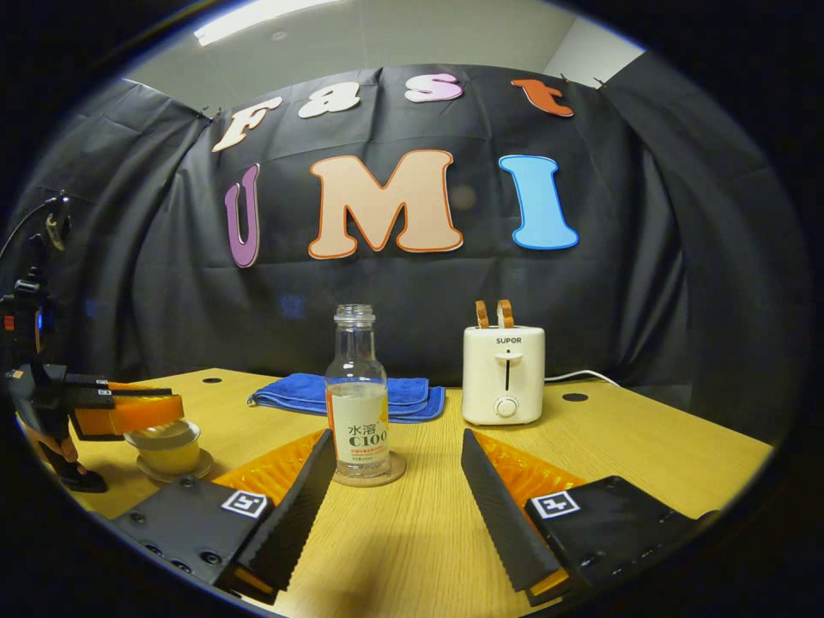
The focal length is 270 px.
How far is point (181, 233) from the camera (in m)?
0.730
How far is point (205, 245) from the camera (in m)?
0.708
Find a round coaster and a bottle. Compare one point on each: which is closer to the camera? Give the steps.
Round coaster: at (398, 464), depth ~ 26.3 cm
Bottle: at (356, 396), depth ~ 22.8 cm
Comparison: 22.8 < 26.3
Answer: bottle
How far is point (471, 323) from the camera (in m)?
0.597
